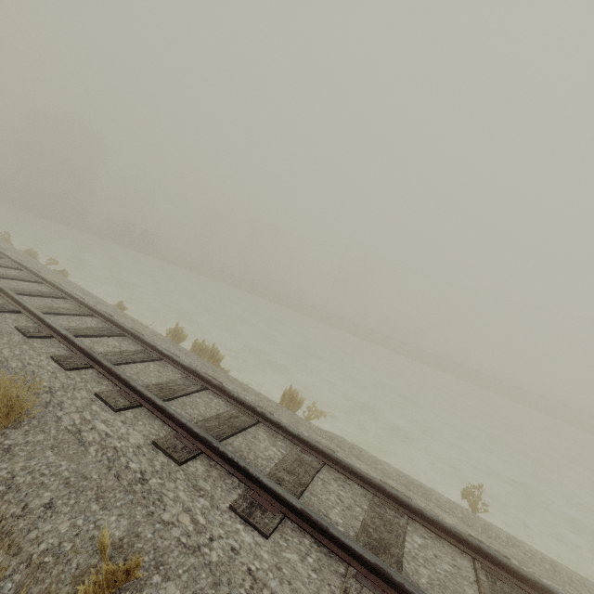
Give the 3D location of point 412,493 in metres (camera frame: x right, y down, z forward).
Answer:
(2.07, 3.52, 5.32)

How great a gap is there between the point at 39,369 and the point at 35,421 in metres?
1.31

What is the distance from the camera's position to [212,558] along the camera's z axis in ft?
9.71

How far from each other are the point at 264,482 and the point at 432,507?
3.18 meters

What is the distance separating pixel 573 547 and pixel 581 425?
25.8m

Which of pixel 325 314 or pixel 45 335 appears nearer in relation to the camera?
pixel 45 335

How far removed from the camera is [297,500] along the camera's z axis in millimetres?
3662

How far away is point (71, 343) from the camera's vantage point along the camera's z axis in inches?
228

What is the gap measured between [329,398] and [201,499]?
9.26 m

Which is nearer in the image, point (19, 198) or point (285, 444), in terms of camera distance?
point (285, 444)

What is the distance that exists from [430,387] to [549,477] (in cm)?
940

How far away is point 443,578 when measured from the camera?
3.59m

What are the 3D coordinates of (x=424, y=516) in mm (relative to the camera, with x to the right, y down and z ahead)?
(1885, 3242, 4387)

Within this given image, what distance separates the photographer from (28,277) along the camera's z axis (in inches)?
358

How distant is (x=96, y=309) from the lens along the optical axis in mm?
7973

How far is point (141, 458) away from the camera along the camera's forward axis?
3781 millimetres

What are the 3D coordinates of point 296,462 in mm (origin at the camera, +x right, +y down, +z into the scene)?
(-7, 2641, 4734)

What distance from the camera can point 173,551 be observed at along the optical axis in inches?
115

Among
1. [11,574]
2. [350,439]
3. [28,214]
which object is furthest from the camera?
[28,214]

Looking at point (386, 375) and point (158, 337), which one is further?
point (386, 375)

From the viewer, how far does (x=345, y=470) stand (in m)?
4.92

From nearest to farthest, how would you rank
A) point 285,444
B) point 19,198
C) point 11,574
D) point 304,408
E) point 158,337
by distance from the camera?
point 11,574
point 285,444
point 158,337
point 304,408
point 19,198
